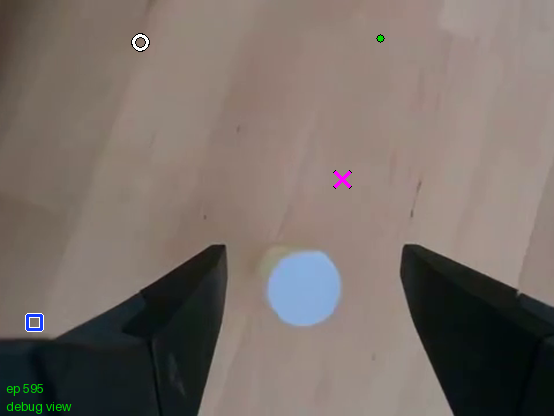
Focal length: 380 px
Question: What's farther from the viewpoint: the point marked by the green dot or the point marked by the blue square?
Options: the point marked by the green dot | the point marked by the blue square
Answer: the point marked by the green dot

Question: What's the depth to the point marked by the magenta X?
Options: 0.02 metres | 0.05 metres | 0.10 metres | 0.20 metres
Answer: 0.20 metres

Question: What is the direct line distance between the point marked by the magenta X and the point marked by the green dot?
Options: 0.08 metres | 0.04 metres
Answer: 0.08 metres

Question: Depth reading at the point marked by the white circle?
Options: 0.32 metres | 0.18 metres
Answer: 0.18 metres

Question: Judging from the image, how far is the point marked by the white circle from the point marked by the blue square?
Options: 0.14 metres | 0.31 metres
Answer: 0.14 metres

